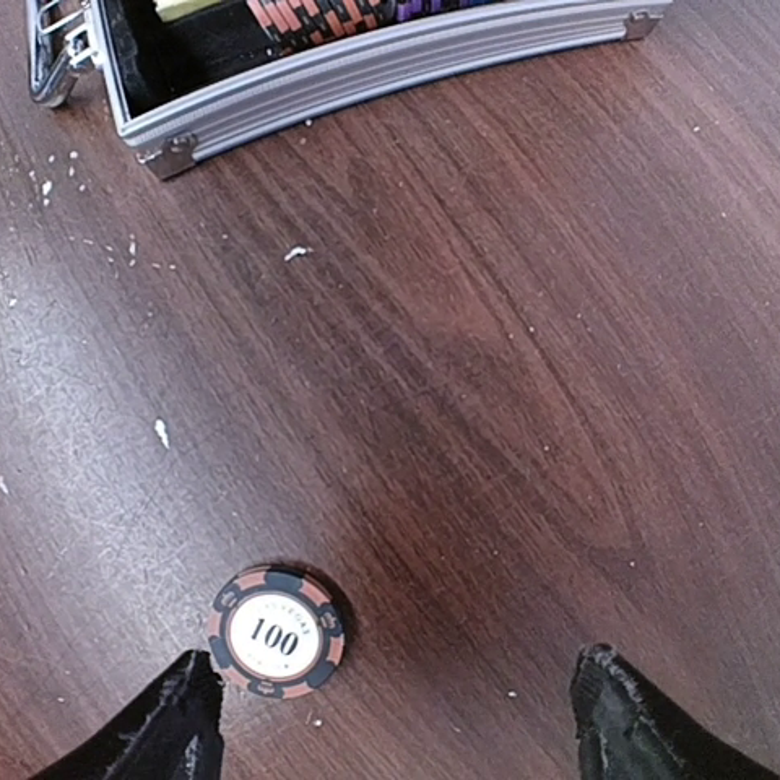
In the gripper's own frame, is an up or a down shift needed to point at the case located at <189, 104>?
Up.
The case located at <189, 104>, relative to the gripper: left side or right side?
Left.
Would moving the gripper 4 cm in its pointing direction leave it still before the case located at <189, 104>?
Yep.
